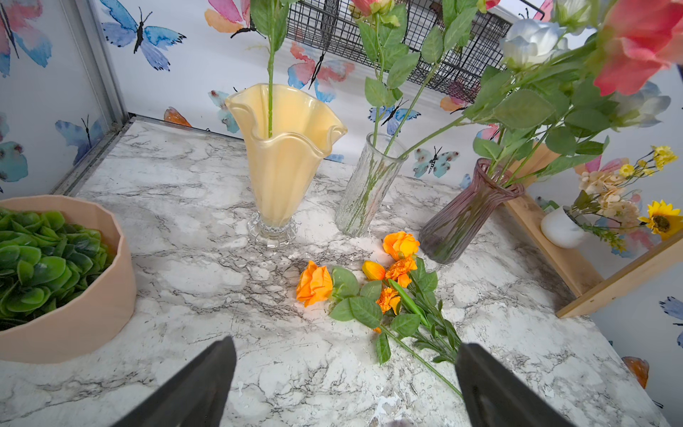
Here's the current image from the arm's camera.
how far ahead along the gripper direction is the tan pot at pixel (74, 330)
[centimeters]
Still 9.4 cm.
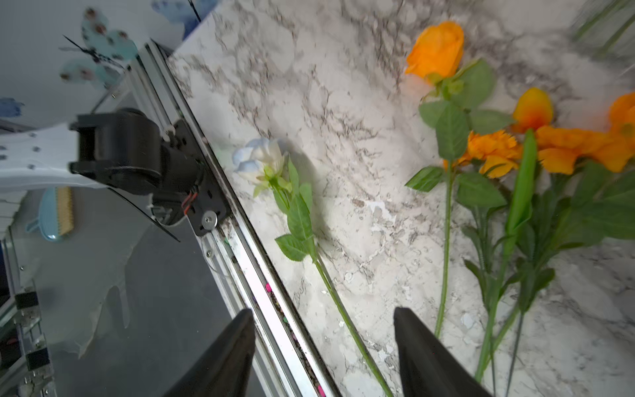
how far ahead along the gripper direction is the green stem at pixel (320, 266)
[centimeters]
Still 17.5 cm.
